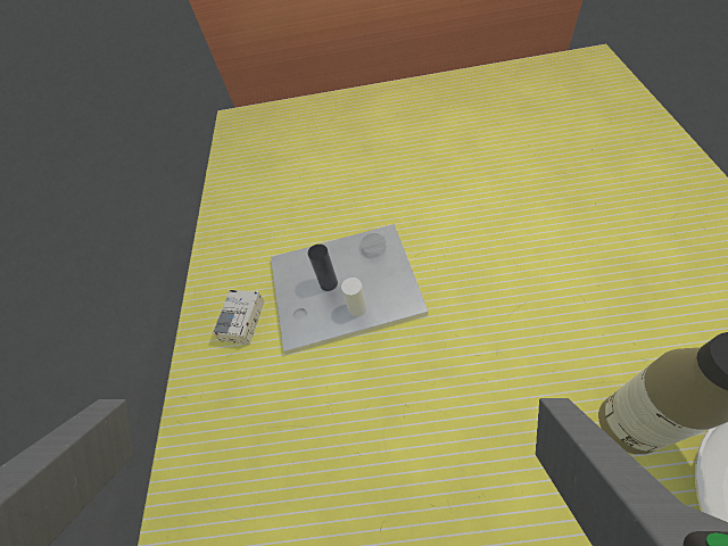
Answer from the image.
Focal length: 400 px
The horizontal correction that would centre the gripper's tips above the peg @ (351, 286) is 181 millimetres.
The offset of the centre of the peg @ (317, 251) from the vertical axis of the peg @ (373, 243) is 67 millimetres.
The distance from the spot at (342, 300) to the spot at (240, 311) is 105 millimetres.
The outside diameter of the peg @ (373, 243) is 28 millimetres.
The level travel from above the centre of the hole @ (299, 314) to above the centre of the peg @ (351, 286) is 60 millimetres.
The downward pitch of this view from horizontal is 55 degrees.
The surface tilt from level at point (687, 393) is 69 degrees.
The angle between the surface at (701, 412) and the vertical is 21 degrees.
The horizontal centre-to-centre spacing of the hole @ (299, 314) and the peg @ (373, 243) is 112 millimetres.
